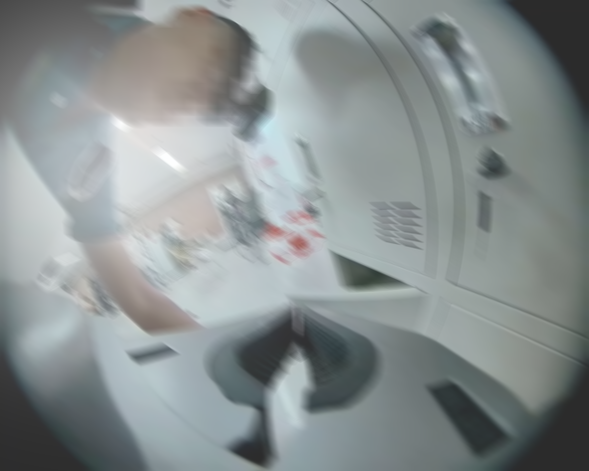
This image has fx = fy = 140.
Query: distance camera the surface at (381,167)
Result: 0.5 ft.
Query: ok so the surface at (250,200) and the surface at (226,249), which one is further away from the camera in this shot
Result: The surface at (226,249).
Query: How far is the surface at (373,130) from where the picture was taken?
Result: 0.4 ft.
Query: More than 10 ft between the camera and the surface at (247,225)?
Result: No.
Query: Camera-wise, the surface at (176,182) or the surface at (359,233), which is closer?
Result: The surface at (359,233).
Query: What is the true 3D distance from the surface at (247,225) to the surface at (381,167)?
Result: 6.4 ft.
